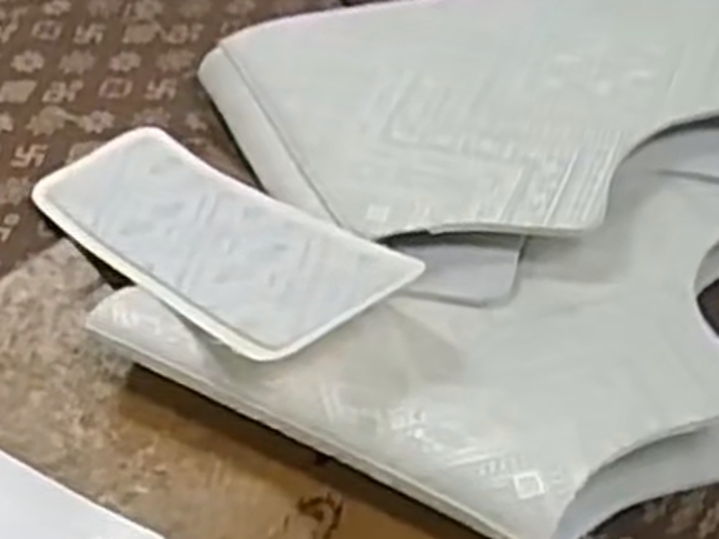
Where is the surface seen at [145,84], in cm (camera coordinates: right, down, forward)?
(-13.6, -11.8, 72.5)

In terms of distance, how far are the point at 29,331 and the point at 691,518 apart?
329mm

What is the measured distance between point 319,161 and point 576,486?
0.23m

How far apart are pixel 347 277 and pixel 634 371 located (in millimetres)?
125

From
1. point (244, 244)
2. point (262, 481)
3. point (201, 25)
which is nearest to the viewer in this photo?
point (262, 481)

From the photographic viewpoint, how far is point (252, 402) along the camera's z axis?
18.45 inches

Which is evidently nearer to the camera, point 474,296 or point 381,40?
point 474,296

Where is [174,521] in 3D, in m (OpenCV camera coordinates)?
(-0.076, 0.104, 0.463)

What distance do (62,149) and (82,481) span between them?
0.860 feet

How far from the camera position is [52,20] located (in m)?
0.79

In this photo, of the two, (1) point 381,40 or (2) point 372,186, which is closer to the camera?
(2) point 372,186

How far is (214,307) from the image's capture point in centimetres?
49.0

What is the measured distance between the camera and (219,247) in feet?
1.77

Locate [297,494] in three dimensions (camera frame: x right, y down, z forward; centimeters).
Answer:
(-2.6, 9.4, 46.7)

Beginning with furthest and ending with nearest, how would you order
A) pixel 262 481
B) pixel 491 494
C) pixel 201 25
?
pixel 201 25, pixel 262 481, pixel 491 494

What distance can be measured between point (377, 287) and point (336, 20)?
10.84 inches

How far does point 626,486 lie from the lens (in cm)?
43.7

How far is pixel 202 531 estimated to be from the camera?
0.46 meters

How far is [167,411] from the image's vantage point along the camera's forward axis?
50.8 cm

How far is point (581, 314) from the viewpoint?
1.628ft

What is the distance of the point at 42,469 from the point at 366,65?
0.29 m

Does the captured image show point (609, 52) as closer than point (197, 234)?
No

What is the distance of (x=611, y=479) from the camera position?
0.43 meters
